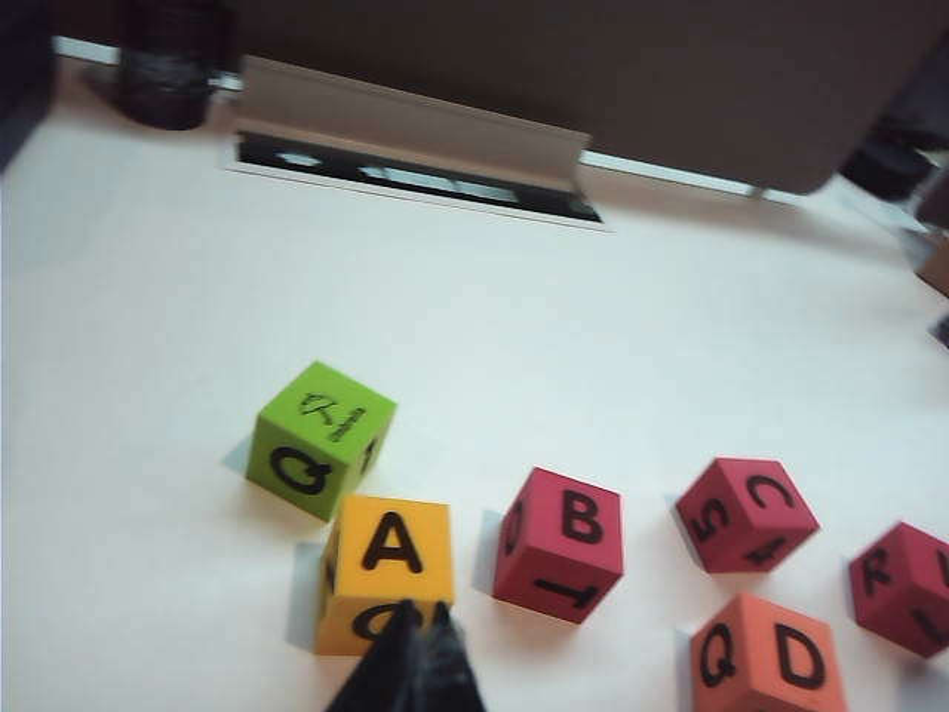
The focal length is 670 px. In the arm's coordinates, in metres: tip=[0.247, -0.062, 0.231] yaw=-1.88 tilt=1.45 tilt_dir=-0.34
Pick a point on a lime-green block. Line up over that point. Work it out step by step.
Lime-green block: at (321, 430)
Going straight down, the gripper lands: below the image
Error right in the image: about -0.033 m
Error up in the image: about 0.189 m
Image right, in the arm's axes = (cos(yaw), sin(yaw)) = (cos(-1.88), sin(-1.88)) = (-0.304, -0.953)
Image up, in the arm's axes = (-sin(yaw), cos(yaw)) = (0.953, -0.304)
Move = error right * image right + error up * image up = -0.033 * (-0.304, -0.953) + 0.189 * (0.953, -0.304) = (0.190, -0.026) m
Target = tip + move = (0.247, -0.062) + (0.190, -0.026) = (0.437, -0.088) m
Length of the move = sqrt(0.190^2 + (-0.026)^2) = 0.192 m
Lined up to begin with (within 0.02 m)? 0.192 >= 0.02, so no
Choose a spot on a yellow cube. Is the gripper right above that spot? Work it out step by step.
Yellow cube: at (387, 555)
Going straight down, the gripper lands: below the image
Error right in the image: about 0.008 m
Error up in the image: about 0.129 m
Image right, in the arm's axes = (cos(yaw), sin(yaw)) = (cos(-1.88), sin(-1.88)) = (-0.304, -0.953)
Image up, in the arm's axes = (-sin(yaw), cos(yaw)) = (0.953, -0.304)
Move = error right * image right + error up * image up = 0.008 * (-0.304, -0.953) + 0.129 * (0.953, -0.304) = (0.121, -0.047) m
Target = tip + move = (0.247, -0.062) + (0.121, -0.047) = (0.368, -0.109) m
Length of the move = sqrt(0.121^2 + (-0.047)^2) = 0.130 m
Lined up (within 0.02 m)? 0.130 >= 0.02, so no
